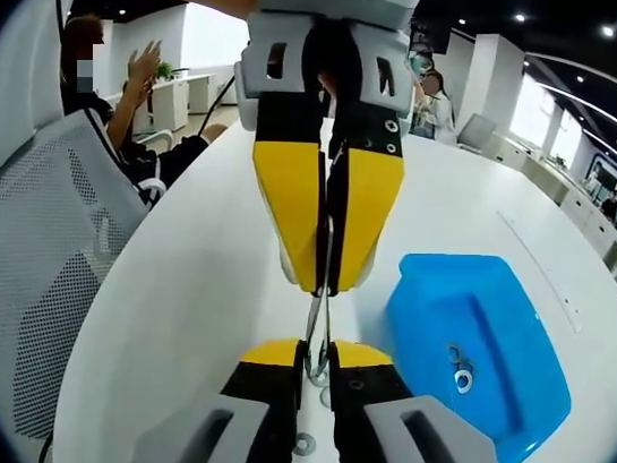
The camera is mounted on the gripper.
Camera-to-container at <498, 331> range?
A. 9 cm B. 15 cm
B.
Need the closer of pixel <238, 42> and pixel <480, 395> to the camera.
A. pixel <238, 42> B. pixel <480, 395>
B.
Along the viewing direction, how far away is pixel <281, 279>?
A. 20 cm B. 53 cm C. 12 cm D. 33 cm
A.
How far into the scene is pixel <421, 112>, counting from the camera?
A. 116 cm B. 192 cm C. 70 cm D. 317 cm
B.
